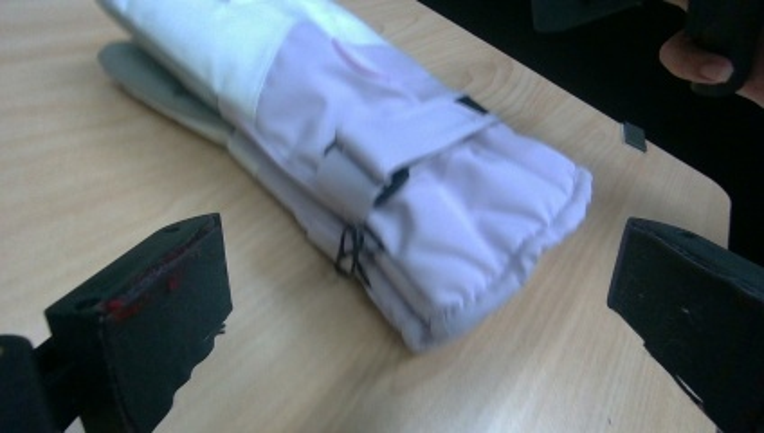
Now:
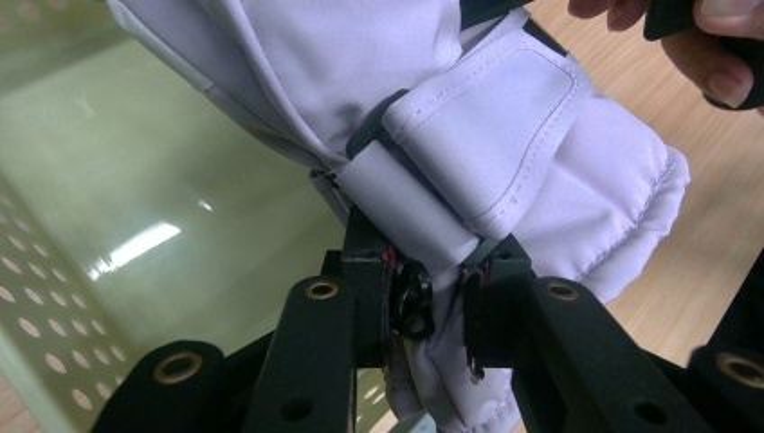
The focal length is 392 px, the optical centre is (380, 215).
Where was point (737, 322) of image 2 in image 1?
out of view
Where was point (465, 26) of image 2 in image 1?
moved
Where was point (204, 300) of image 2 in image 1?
out of view
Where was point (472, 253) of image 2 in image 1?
moved
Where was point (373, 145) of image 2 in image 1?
moved
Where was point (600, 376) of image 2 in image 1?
on the gripper
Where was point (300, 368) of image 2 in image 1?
on the gripper
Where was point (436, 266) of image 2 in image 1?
moved
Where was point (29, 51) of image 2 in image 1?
out of view
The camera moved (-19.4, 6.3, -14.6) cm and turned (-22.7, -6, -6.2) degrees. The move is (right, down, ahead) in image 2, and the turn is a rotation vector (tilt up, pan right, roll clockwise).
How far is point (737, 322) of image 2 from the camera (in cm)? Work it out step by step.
In image 1: out of view, so can't triangulate
Depth ~ 29.8 cm
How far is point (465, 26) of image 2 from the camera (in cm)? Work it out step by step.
In image 1: it moved, so can't triangulate
Depth ~ 9.3 cm
